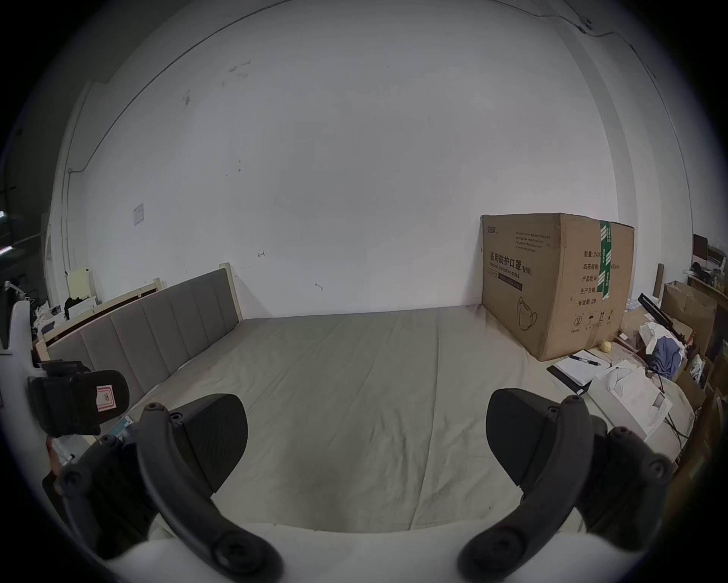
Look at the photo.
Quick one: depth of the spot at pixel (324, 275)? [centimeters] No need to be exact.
It's 117 cm away.
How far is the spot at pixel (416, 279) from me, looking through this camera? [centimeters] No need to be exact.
Its depth is about 113 cm.
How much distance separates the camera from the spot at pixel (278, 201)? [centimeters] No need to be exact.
107 cm, roughly.
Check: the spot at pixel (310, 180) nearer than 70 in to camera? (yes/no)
Yes.
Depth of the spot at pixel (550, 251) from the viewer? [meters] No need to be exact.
The spot at pixel (550, 251) sits about 0.50 m away.
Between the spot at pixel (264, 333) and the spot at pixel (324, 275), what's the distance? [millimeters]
Roughly 448 mm.
